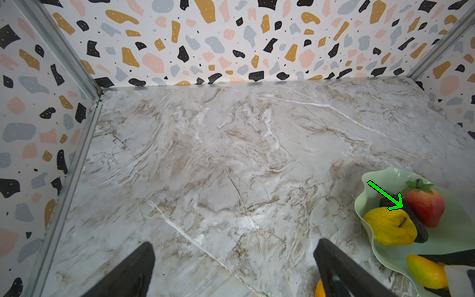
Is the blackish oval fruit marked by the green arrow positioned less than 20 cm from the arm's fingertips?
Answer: no
